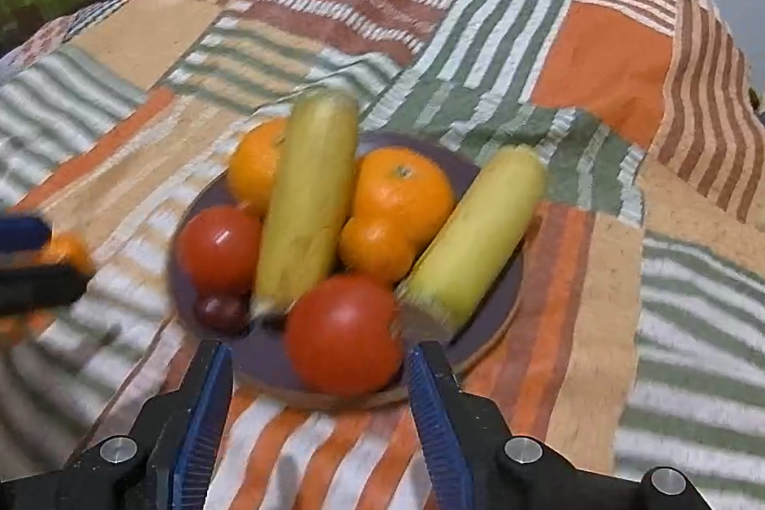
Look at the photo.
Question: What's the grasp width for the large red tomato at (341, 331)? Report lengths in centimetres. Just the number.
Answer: 4.5

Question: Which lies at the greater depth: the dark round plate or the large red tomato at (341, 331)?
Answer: dark round plate

